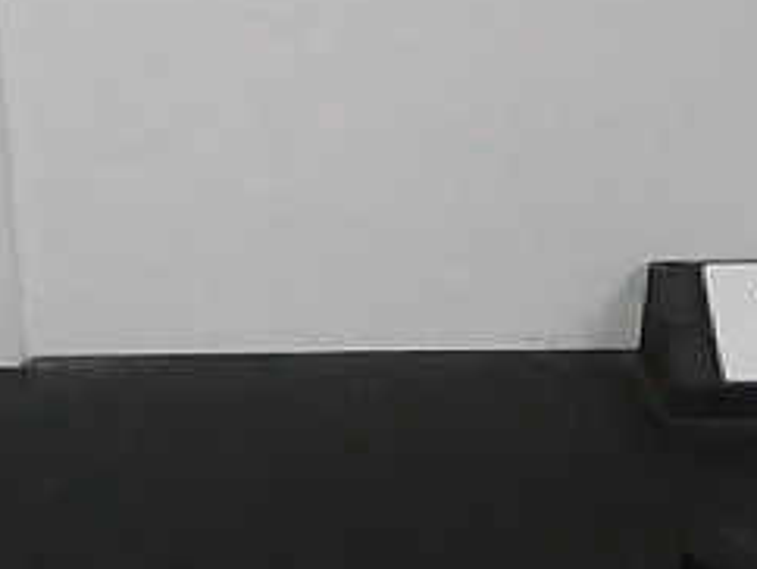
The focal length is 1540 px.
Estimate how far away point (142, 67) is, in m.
0.971
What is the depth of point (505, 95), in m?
0.980
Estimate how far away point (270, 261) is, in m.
1.028
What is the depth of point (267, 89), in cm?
97.5
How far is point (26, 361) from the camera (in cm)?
104.6
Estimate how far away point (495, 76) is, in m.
0.972
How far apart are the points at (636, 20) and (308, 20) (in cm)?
20.4
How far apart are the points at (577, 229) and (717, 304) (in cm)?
10.2
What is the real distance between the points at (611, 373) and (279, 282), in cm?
23.1
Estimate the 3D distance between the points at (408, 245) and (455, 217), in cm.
3.6
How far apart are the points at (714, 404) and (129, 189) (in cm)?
39.8
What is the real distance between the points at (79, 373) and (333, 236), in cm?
19.3
